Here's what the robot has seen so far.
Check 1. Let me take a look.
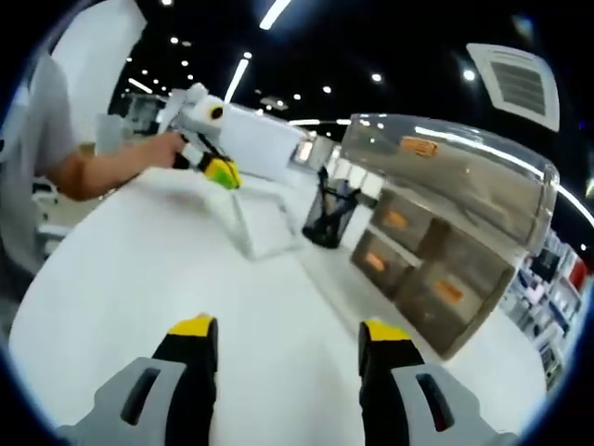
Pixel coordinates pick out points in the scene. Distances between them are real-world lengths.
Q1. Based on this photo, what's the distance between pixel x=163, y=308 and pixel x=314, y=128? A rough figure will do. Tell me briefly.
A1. Pixel x=163, y=308 and pixel x=314, y=128 are 6103 mm apart.

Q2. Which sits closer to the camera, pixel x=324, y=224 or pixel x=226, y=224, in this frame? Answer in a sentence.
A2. In this photo, of pixel x=324, y=224 and pixel x=226, y=224, the one closer to the camera is pixel x=226, y=224.

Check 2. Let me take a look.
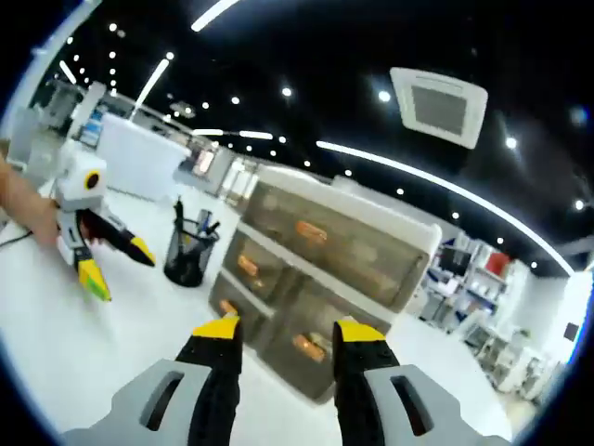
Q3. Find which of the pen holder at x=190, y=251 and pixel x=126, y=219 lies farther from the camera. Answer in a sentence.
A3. Between pixel x=126, y=219 and the pen holder at x=190, y=251, the one that lies farther from the camera is pixel x=126, y=219.

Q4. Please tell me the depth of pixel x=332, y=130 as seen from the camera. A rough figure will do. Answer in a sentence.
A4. The estimated depth of pixel x=332, y=130 from the camera is 3306 mm.

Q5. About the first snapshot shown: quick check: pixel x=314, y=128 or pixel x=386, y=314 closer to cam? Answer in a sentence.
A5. Checking pixel x=314, y=128 against pixel x=386, y=314, the one with less depth is pixel x=386, y=314.

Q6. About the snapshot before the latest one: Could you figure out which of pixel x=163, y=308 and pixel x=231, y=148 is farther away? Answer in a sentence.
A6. Of the pair pixel x=163, y=308 and pixel x=231, y=148, the one farther out is pixel x=231, y=148.

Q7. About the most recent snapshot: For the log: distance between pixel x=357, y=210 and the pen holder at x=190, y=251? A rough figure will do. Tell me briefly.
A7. Pixel x=357, y=210 and the pen holder at x=190, y=251 are 267 mm apart.

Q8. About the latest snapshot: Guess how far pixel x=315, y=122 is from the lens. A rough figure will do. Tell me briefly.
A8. The depth of pixel x=315, y=122 is 3296 mm.

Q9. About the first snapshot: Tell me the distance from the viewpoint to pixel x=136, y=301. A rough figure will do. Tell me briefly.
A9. The depth at pixel x=136, y=301 is 111 mm.

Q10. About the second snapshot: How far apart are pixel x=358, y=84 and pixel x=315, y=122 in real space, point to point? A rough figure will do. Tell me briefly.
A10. As the crow flies, pixel x=358, y=84 to pixel x=315, y=122 is 1506 mm.

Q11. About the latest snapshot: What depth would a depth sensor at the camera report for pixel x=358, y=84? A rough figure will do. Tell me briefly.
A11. In camera coordinates, pixel x=358, y=84 has a depth of 1857 mm.

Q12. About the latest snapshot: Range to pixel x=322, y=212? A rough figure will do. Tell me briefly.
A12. The photo places pixel x=322, y=212 at a depth of 195 mm.

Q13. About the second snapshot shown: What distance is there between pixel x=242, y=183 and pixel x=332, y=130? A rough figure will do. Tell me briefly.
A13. From pixel x=242, y=183 to pixel x=332, y=130 it is 3133 mm.

